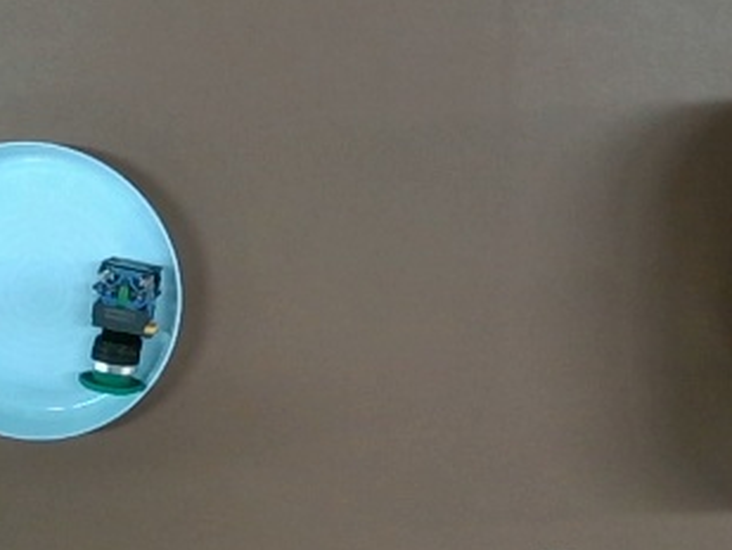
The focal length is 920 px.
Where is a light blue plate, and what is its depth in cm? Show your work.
Position in the image: (1, 240)
Endpoints: (31, 143), (31, 439)
Size in pixels = 439 - 143 = 296 px
Real size ≈ 18.3 cm
Distance = focal length * real size / size in pixels = 920 * 18.3 / 296 = 56.9 cm
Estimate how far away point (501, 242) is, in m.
0.560
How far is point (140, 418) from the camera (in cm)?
58.2
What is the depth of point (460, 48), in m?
0.548
